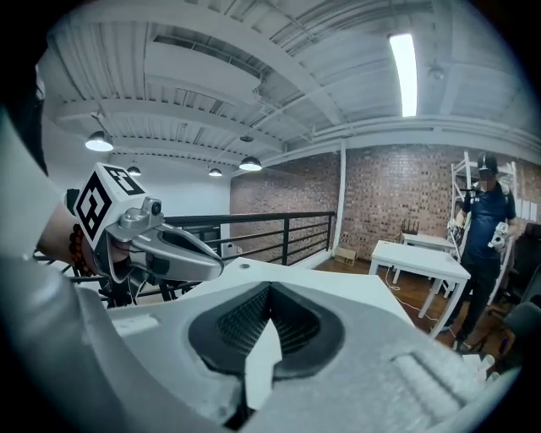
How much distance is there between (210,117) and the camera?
6.657ft

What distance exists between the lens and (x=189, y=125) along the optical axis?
2.362m

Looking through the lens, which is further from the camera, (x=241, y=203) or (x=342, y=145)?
(x=241, y=203)

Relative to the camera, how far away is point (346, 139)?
7.305 feet

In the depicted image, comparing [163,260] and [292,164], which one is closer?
[163,260]

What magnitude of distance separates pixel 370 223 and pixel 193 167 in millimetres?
6147

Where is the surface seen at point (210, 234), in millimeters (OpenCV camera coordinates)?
(-3095, 859, 6073)

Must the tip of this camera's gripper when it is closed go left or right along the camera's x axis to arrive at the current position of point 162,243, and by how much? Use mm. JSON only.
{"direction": "left", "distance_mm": 116}

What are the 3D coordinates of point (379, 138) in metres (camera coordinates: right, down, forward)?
(2.022, -1.492, 1.739)

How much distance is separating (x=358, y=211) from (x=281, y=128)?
2.523 meters

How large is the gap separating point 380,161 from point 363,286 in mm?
2506

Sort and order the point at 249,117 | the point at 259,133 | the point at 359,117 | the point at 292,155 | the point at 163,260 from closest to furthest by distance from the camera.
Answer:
the point at 163,260, the point at 359,117, the point at 249,117, the point at 259,133, the point at 292,155

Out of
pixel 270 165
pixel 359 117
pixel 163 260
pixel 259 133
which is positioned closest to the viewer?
pixel 163 260

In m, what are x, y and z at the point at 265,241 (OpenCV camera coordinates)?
(-0.213, 0.799, 4.247)

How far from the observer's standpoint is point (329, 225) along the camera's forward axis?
2.504 metres

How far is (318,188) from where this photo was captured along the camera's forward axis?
286.3cm

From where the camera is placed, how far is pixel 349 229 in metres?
2.368

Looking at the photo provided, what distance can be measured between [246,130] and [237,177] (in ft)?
10.800

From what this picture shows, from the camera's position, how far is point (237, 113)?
2141 millimetres

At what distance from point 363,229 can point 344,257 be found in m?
0.661

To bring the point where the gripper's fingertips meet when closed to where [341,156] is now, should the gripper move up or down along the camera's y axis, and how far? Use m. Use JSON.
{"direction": "up", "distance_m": 1.290}

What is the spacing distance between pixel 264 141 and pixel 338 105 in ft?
6.137

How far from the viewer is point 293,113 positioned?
2066mm

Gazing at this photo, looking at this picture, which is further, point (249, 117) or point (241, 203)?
point (241, 203)

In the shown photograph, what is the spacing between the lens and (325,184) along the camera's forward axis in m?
2.737

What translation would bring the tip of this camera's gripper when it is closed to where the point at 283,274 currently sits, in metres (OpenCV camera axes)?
(0.062, 0.222, 0.482)

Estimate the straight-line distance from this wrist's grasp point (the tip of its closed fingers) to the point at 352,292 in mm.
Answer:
527
